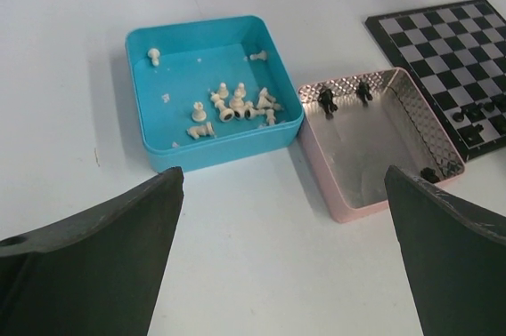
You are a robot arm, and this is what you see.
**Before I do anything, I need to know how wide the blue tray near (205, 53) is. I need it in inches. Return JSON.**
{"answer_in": 7.7}

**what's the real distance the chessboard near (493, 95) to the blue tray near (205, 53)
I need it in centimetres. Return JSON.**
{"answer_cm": 44.7}

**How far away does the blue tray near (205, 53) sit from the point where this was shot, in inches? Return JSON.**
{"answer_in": 19.8}

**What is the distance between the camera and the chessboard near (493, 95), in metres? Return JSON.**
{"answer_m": 0.541}

